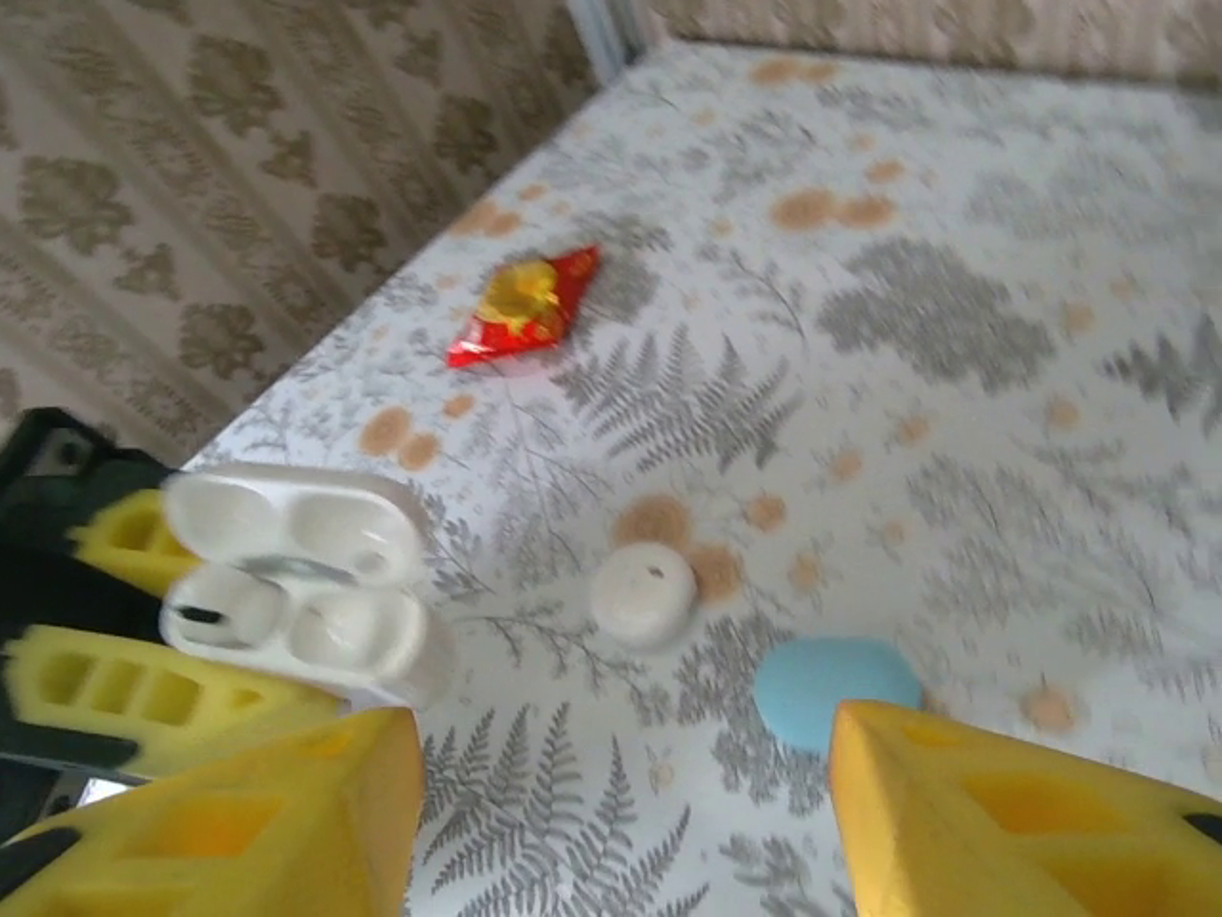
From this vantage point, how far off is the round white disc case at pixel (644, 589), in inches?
13.0 in
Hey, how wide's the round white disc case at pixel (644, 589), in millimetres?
48 mm
